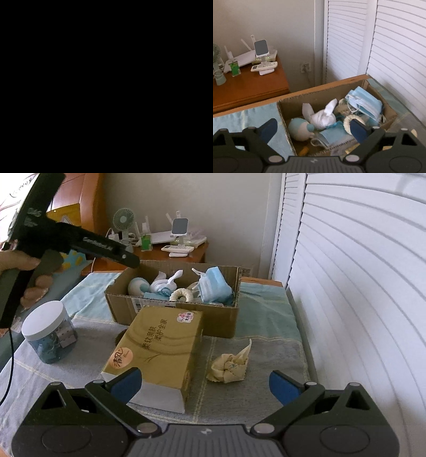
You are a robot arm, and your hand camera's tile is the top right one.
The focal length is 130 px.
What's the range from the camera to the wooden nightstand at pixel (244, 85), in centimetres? approx. 51 centimetres
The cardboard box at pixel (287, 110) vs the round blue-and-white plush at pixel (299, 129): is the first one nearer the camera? no
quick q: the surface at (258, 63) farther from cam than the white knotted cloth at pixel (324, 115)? yes
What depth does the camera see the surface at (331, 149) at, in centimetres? approx. 19 centimetres
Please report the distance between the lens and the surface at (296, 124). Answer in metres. approx. 0.24 metres
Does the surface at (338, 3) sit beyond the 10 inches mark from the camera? yes
